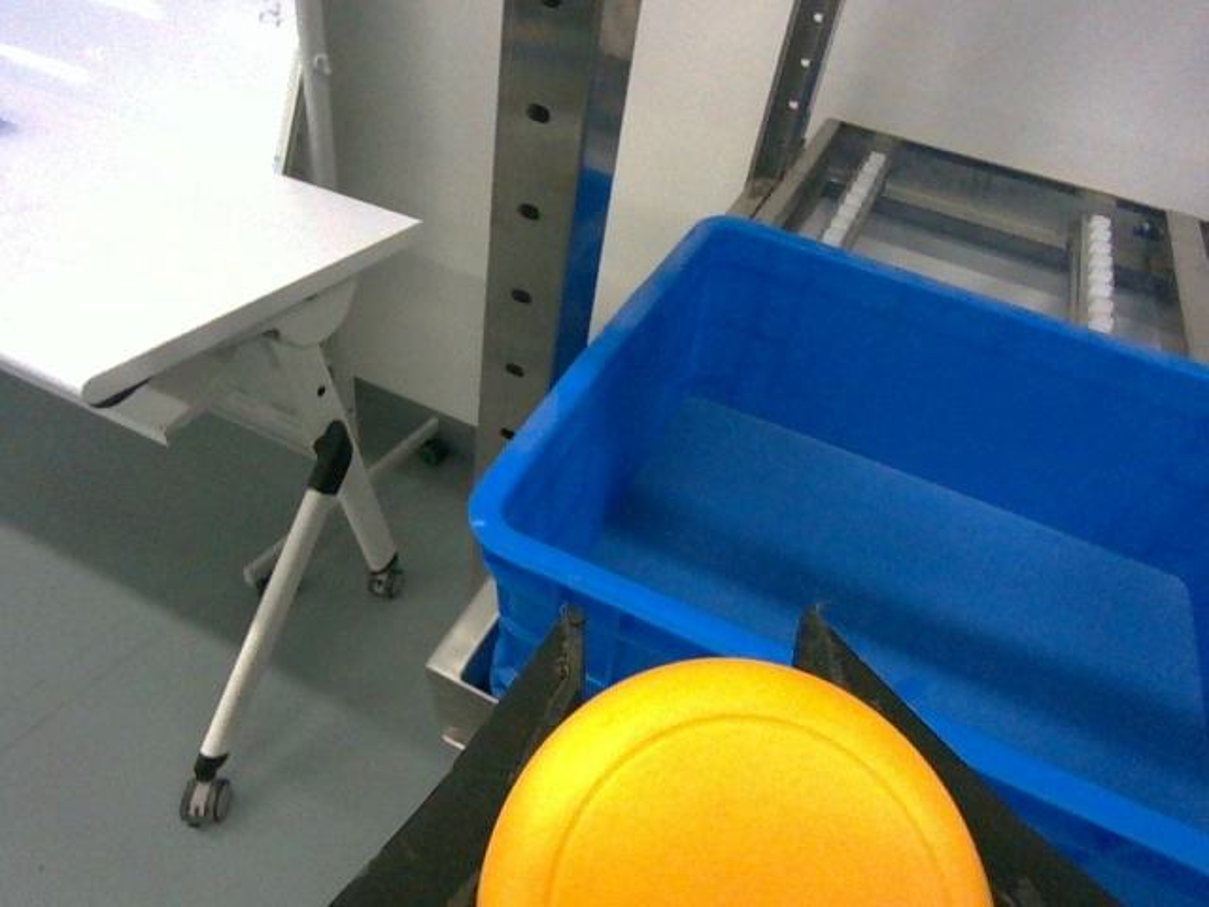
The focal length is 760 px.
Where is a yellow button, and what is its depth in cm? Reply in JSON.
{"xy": [735, 794], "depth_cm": 6.1}
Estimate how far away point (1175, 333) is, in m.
0.77
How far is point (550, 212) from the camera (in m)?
0.38
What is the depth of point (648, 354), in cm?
47.0
